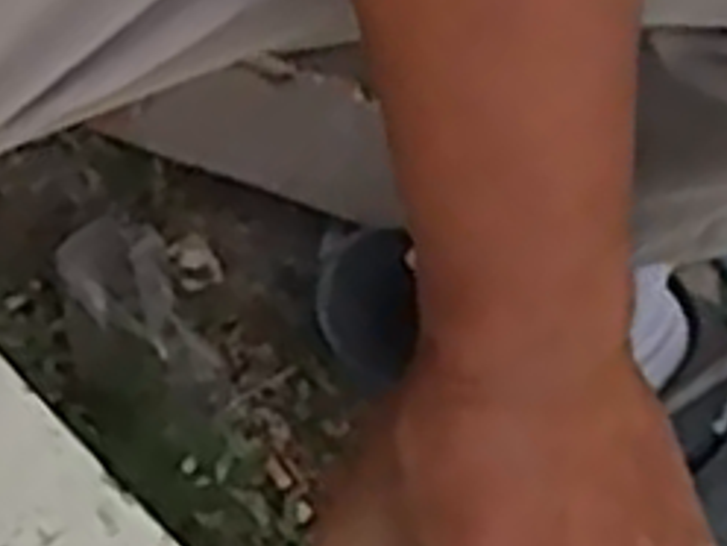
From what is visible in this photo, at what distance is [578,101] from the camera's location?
17.14 inches

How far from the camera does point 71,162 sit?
0.920m

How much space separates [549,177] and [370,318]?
0.403 meters

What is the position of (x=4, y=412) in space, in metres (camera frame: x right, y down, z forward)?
(-0.123, 0.047, 0.590)

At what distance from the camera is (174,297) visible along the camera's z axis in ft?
2.890

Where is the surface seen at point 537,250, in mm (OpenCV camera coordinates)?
(43, -5, 457)

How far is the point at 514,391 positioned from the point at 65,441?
18.5 cm

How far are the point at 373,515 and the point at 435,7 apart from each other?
0.158 metres

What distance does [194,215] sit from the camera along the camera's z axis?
35.89 inches

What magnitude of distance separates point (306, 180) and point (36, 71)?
40.7cm

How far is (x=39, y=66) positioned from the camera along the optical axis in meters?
0.496

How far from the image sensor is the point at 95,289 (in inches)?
33.41

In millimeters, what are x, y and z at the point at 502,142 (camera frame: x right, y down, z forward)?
(34, -32, 444)

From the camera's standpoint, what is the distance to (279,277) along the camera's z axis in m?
0.906

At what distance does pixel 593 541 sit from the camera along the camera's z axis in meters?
0.488

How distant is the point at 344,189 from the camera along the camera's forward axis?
0.897 m

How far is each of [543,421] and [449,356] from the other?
0.031 m

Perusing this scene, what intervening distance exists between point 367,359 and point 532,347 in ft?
1.234
